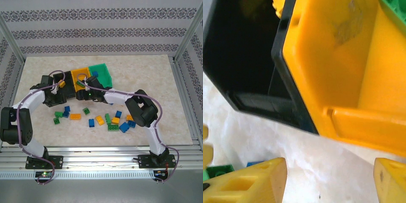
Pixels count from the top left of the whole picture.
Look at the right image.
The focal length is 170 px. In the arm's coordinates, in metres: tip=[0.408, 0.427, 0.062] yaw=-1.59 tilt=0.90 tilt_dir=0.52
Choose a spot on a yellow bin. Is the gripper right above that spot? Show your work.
Yellow bin: at (393, 127)
Where the gripper would land: (361, 162)
Error right in the image ≈ 0.035 m
Error up in the image ≈ 0.020 m
Image right, in the arm's axes = (cos(yaw), sin(yaw)) = (cos(-1.59), sin(-1.59)) = (-0.019, -1.000)
Image up, in the arm's axes = (-sin(yaw), cos(yaw)) = (1.000, -0.019)
Move = error right × image right + error up × image up = 0.035 × (-0.019, -1.000) + 0.020 × (1.000, -0.019) = (0.019, -0.035) m
Target = tip + move = (0.408, 0.427) + (0.019, -0.035) = (0.427, 0.392) m
Length of the move = √(0.019² + (-0.035)²) = 0.040 m
Lined up (within 0.02 m)? 0.040 ≥ 0.02, so no
